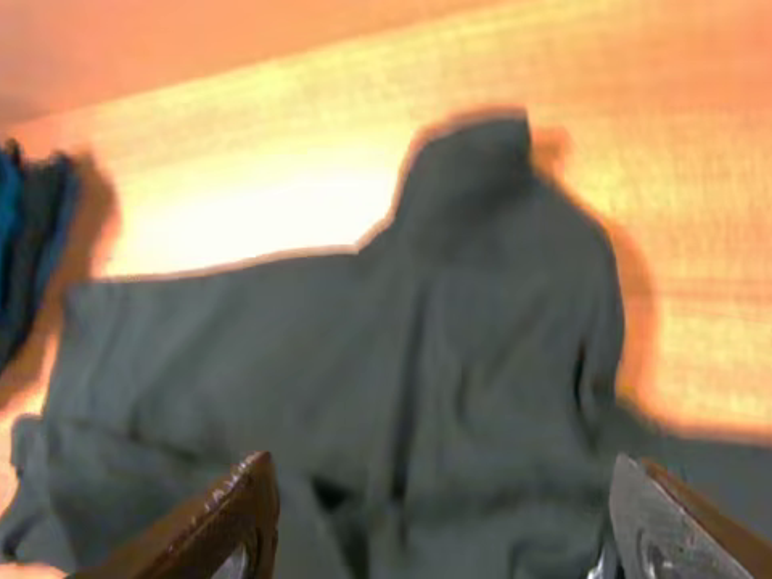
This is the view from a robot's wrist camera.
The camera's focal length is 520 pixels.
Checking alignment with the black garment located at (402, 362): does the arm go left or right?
left

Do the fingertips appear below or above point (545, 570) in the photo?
above

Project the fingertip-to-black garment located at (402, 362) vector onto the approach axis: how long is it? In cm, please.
around 22.1 cm

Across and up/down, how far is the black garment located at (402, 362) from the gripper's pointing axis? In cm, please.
3.7 cm left, 11.7 cm down

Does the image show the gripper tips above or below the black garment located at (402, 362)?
below

